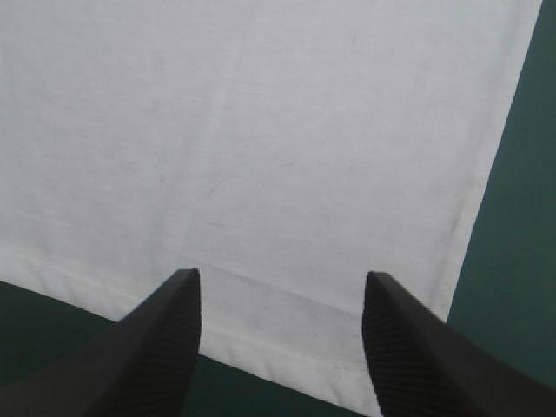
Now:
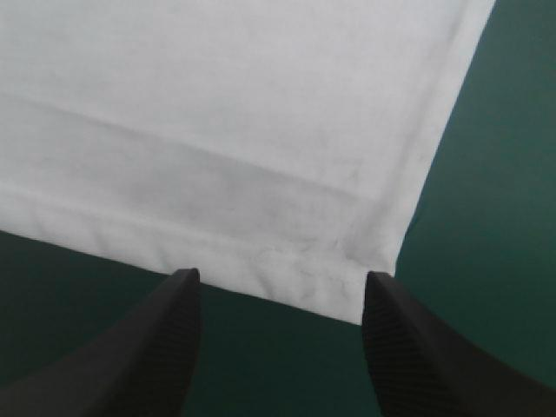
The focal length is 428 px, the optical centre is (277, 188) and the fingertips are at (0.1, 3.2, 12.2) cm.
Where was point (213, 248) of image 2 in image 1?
[301, 365]
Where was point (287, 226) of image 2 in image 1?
[351, 351]
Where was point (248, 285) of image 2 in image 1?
[325, 394]
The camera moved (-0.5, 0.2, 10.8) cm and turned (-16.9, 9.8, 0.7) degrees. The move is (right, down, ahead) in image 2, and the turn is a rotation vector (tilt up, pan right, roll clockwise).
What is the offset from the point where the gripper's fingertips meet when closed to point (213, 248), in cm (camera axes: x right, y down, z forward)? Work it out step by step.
In image 1: (301, 365)
Lens distortion: small, but the point shifts too little to triangulate reliably
Estimated depth ≈ 17.4 cm
Right of the camera = (x - centre x) · depth / focal length = (213 - 277) · 17.4 / 428 = -2.6 cm
Down from the camera = (y - centre y) · depth / focal length = (248 - 188) · 17.4 / 428 = 2.4 cm
From the fingertips = (right, down, depth) - fingertips = (-2.6, 2.4, 17.4) - (0.1, 3.2, 12.2) = (-2.7, -0.8, 5.2) cm
Would closing now pinch that exact spot? no
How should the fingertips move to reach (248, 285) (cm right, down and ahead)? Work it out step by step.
In image 1: (325, 394)
Lens distortion: small, but the point shifts too little to triangulate reliably
Estimated depth ≈ 17.8 cm
Right of the camera = (x - centre x) · depth / focal length = (248 - 277) · 17.8 / 428 = -1.2 cm
Down from the camera = (y - centre y) · depth / focal length = (285 - 188) · 17.8 / 428 = 4.0 cm
From the fingertips = (right, down, depth) - fingertips = (-1.2, 4.0, 17.8) - (0.1, 3.2, 12.2) = (-1.3, 0.8, 5.6) cm
Would closing now pinch that exact spot? no
